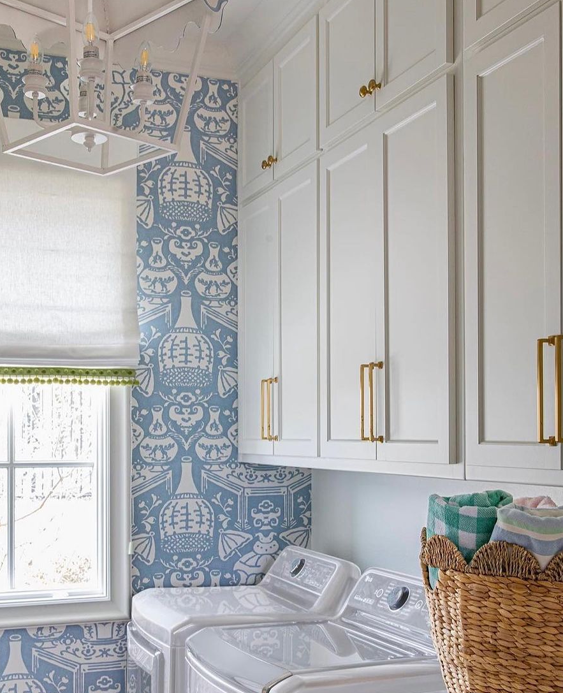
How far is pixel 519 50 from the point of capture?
1.63m

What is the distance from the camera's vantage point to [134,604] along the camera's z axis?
2.77 metres

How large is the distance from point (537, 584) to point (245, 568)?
6.05ft

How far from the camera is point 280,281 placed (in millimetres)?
2732

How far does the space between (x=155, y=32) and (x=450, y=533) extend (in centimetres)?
104

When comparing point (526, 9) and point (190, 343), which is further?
point (190, 343)

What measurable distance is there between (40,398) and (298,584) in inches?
41.3

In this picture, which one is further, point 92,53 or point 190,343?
point 190,343

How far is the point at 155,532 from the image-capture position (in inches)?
116

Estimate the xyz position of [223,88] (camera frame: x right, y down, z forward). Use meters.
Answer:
(-0.21, -0.93, 3.15)

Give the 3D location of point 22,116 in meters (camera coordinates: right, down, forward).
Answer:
(-0.86, -0.77, 2.88)

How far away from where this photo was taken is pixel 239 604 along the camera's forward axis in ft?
8.78

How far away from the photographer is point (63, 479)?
2.91 meters

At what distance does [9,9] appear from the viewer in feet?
4.90

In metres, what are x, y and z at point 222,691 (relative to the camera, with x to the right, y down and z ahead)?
(-0.13, 0.79, 1.99)

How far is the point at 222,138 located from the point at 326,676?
1.99 metres

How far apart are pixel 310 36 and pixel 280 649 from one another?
5.57 feet

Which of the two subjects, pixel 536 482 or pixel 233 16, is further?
pixel 233 16

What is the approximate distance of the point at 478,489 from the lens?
2258 mm

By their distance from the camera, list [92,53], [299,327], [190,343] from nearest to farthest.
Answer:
1. [92,53]
2. [299,327]
3. [190,343]

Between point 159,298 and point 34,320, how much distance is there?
45cm

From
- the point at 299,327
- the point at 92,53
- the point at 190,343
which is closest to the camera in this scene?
the point at 92,53

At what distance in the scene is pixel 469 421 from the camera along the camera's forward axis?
175 cm
